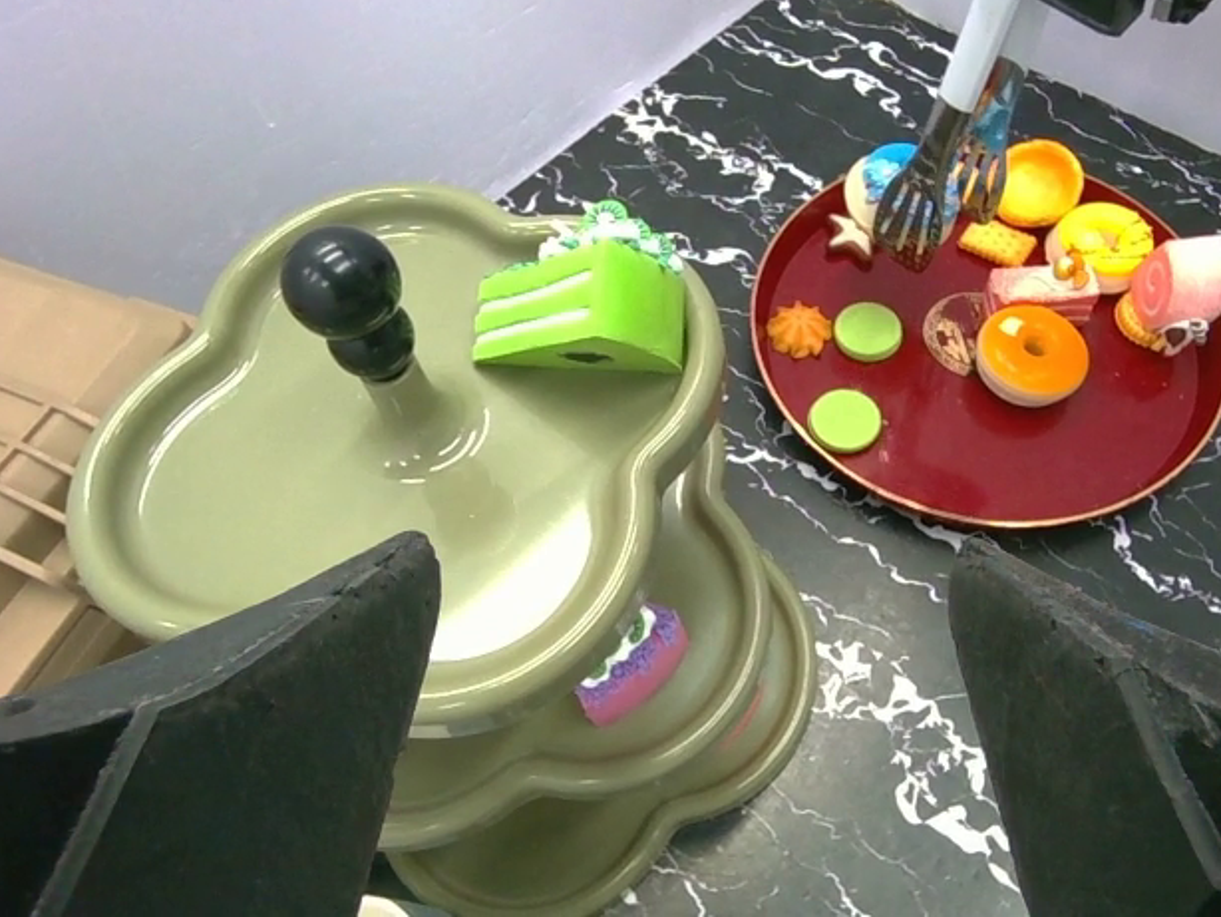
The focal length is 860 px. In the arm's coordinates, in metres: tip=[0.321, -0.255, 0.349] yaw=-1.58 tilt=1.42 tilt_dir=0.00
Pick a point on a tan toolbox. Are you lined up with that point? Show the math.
Tan toolbox: pixel (14, 349)
Spot straight below the gripper: (725, 822)
Offset right in the image ≈ -0.279 m
Offset up in the image ≈ 0.146 m
Image right, in the arm's axes = (cos(yaw), sin(yaw)) = (cos(-1.58), sin(-1.58)) = (-0.009, -1.000)
Image up, in the arm's axes = (-sin(yaw), cos(yaw)) = (1.000, -0.009)
Move = offset right * image right + offset up * image up = -0.279 * (-0.009, -1.000) + 0.146 * (1.000, -0.009) = (0.149, 0.278) m
Target = tip + move = (0.321, -0.255) + (0.149, 0.278) = (0.470, 0.023) m
Length of the move = sqrt(0.149^2 + 0.278^2) = 0.315 m
Lined up (within 0.02 m)? 0.315 >= 0.02, so no
